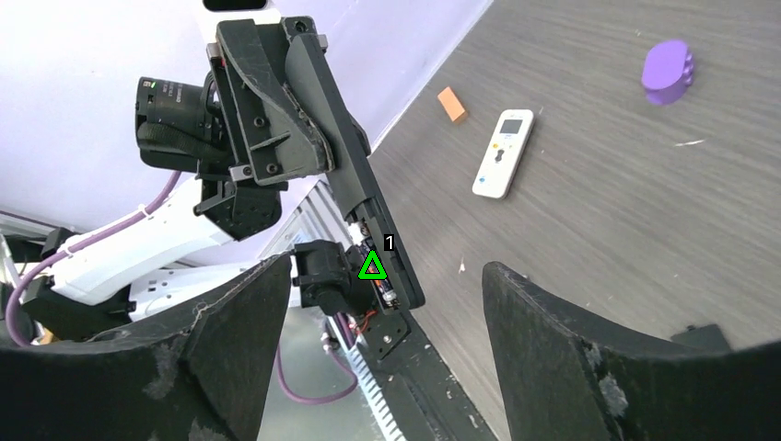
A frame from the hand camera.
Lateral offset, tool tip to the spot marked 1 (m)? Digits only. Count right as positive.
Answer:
-0.007
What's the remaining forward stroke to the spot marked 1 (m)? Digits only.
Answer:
0.027
